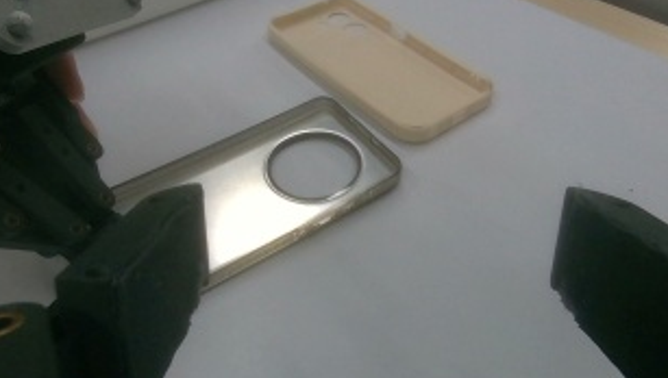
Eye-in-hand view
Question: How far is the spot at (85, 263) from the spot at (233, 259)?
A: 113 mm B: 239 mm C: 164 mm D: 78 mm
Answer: C: 164 mm

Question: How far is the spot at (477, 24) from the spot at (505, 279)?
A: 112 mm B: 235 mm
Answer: B: 235 mm

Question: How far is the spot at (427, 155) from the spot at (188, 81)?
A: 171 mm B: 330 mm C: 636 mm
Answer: A: 171 mm

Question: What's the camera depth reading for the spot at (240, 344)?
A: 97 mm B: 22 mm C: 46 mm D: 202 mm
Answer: D: 202 mm

